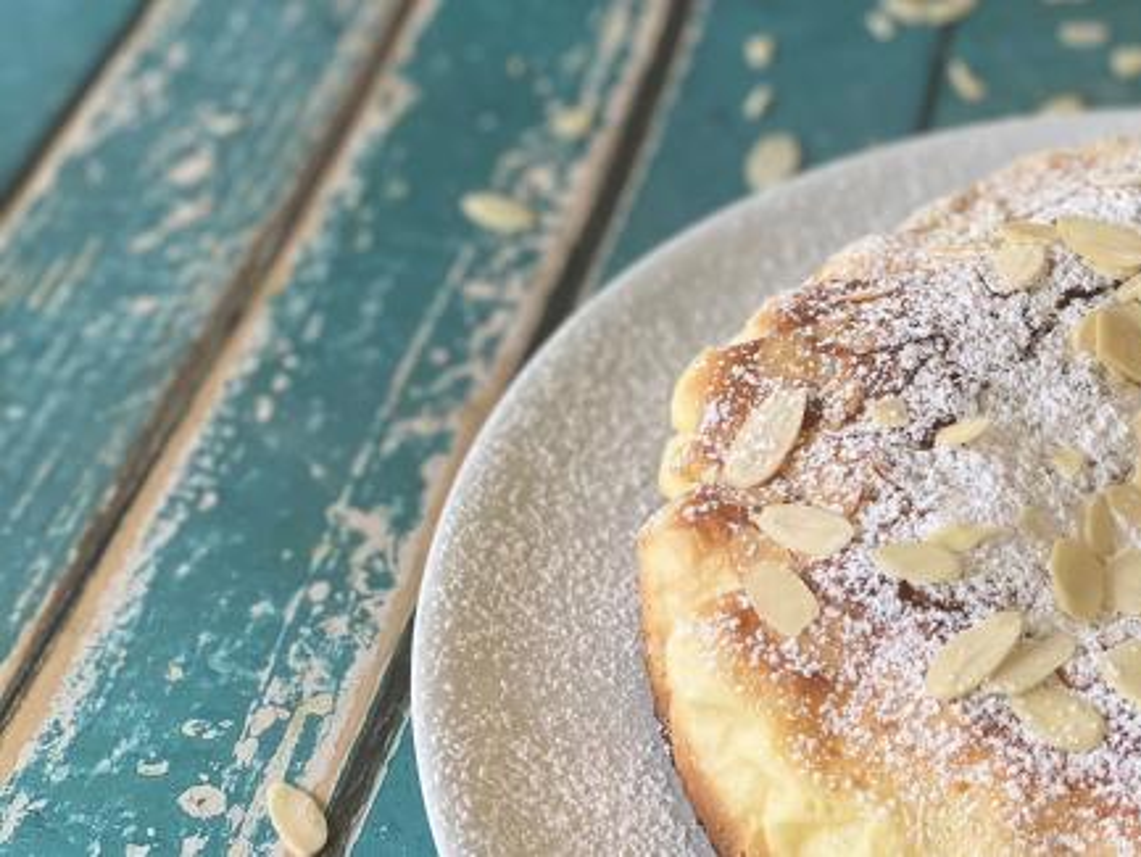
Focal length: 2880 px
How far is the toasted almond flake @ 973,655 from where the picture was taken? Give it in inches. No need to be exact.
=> 18 in, roughly.
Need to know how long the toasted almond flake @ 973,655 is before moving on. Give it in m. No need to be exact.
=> I'd say 0.02 m.
